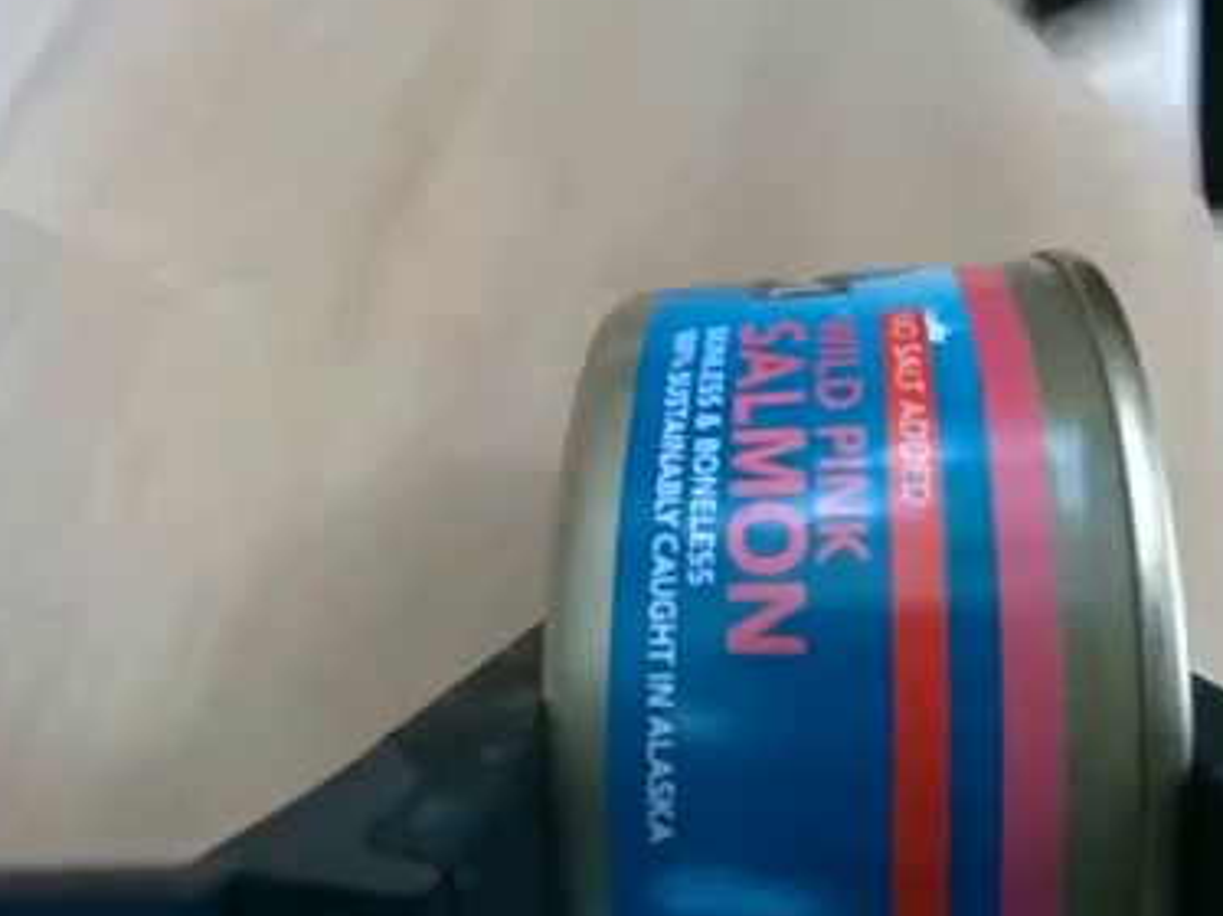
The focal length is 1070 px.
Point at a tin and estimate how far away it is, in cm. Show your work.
Location: (868, 691)
Edge pixels: (551, 700), (1180, 655)
Size in the image = sqrt((1180 - 551)**2 + (700 - 655)**2) = 631 px
Real size ~ 4.5 cm
Distance = focal length * real size / size in the image = 1070 * 4.5 / 631 = 7.6 cm
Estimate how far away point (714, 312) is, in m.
0.096
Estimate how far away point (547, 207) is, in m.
0.159
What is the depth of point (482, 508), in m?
0.142
